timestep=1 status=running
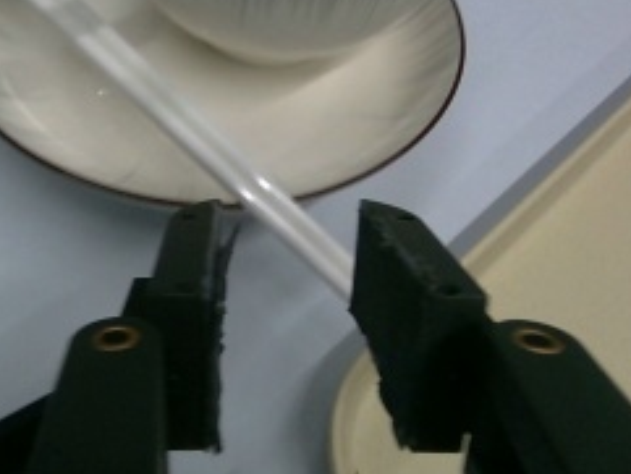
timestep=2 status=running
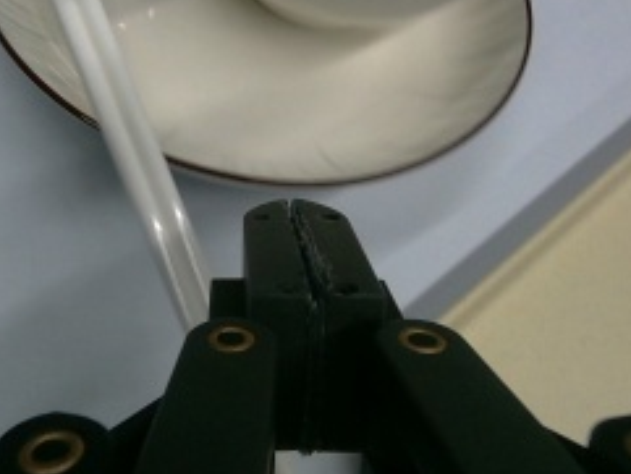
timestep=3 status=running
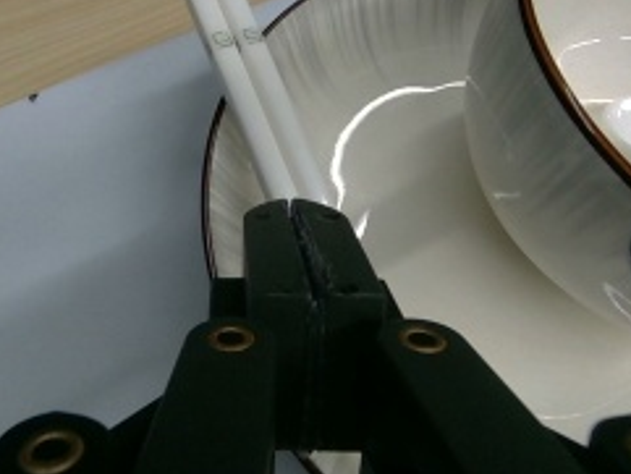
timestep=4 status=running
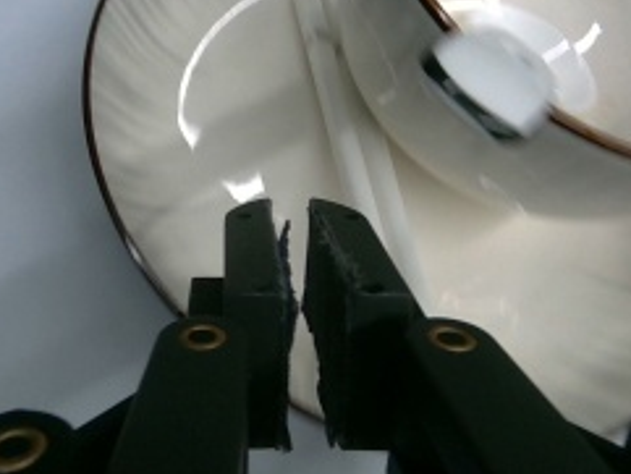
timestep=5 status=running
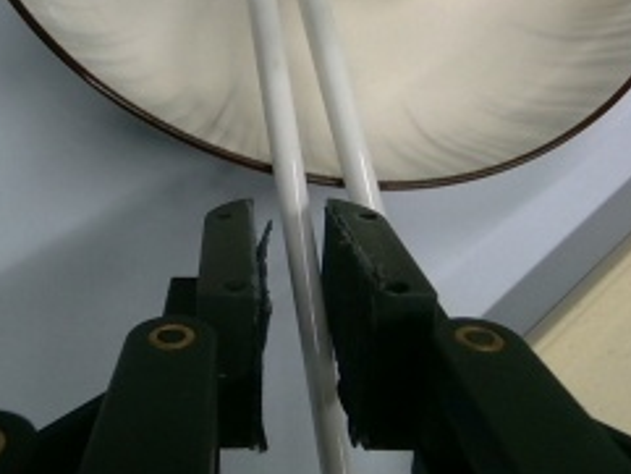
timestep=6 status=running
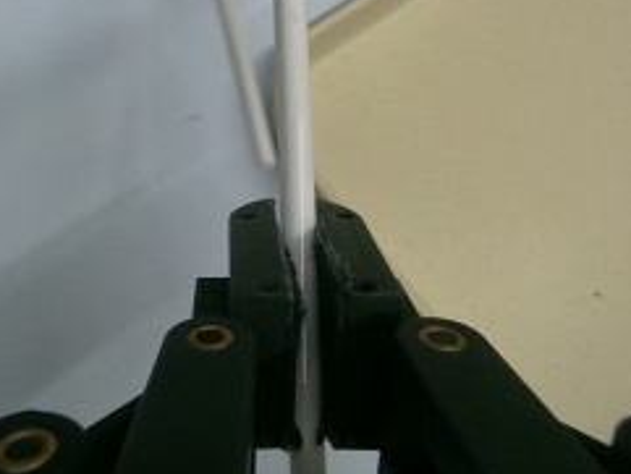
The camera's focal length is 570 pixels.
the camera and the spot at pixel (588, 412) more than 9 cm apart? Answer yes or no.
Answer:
yes
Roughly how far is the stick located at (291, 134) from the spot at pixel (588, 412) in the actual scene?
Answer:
approximately 15.5 cm
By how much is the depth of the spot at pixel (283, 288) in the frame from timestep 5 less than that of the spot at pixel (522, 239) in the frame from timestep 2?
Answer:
5.4 cm
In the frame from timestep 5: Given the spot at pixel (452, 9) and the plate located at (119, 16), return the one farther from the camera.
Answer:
the spot at pixel (452, 9)
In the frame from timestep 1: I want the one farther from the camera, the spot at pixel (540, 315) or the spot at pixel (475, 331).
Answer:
the spot at pixel (540, 315)
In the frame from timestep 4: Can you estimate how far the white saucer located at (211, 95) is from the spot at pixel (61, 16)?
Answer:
approximately 5.5 cm
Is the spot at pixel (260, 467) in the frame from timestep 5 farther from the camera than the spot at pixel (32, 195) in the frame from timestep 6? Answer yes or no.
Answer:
no
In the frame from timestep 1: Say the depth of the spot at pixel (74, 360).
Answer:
approximately 6.2 cm
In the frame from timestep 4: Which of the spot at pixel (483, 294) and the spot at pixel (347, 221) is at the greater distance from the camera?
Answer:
the spot at pixel (483, 294)
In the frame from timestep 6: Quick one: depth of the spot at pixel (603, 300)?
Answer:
approximately 20.9 cm
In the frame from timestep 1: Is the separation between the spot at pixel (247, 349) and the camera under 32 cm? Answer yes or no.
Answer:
yes
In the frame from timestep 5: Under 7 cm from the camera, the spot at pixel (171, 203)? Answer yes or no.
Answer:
no
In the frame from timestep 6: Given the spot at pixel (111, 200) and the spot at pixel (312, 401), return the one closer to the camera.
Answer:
the spot at pixel (312, 401)
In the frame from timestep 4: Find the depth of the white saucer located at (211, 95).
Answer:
approximately 16.2 cm
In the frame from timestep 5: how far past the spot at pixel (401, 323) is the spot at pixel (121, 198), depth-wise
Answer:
approximately 6.5 cm
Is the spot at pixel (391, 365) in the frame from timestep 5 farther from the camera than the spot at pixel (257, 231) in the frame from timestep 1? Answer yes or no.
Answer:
no
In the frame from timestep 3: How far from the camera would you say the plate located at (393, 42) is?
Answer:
approximately 18.2 cm
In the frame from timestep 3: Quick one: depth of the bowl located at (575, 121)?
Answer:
approximately 10.0 cm
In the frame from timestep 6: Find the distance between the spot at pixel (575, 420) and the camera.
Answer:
approximately 19.4 cm
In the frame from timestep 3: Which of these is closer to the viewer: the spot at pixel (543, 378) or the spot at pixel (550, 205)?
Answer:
the spot at pixel (550, 205)
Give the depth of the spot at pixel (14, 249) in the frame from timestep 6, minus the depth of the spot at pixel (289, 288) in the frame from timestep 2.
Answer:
7.2 cm
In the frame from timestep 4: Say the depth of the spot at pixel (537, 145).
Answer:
approximately 11.1 cm
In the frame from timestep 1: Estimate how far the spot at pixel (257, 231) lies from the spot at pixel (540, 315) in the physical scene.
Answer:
approximately 9.4 cm
